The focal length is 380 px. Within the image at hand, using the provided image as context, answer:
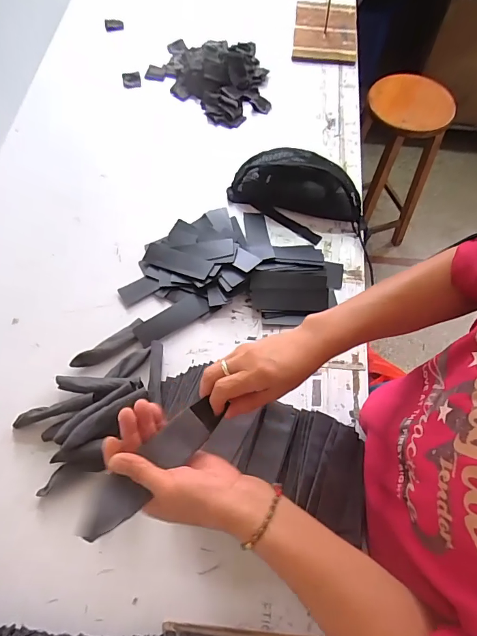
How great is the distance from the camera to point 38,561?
0.56 metres

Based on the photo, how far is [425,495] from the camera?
0.981ft

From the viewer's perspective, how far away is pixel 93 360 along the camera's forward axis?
70.6 cm

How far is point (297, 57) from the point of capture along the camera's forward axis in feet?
3.75

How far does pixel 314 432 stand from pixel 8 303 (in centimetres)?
65.0

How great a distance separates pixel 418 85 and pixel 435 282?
1.22 meters

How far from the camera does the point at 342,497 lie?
1.715 feet

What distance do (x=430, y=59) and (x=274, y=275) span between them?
4.988 feet

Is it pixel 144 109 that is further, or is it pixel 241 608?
pixel 144 109

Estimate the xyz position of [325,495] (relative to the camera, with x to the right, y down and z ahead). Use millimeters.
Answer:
(124, 252, 516)

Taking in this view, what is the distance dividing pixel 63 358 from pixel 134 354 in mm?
138

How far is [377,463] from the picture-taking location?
0.45 meters

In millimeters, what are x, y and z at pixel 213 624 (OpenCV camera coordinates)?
(-35, 444, 519)

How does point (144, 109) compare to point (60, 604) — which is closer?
point (60, 604)

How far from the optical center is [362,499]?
530 mm

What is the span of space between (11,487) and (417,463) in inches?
24.48

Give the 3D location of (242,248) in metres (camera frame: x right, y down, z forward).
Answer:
(0.010, -0.140, 0.804)

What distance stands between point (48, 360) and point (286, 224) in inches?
22.41

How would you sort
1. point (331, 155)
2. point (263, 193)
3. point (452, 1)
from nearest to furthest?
point (263, 193), point (331, 155), point (452, 1)

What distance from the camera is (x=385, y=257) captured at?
1.85 meters

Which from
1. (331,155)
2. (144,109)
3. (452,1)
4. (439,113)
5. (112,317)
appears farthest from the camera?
(452,1)

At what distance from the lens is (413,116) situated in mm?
1307

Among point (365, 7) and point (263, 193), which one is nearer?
point (263, 193)
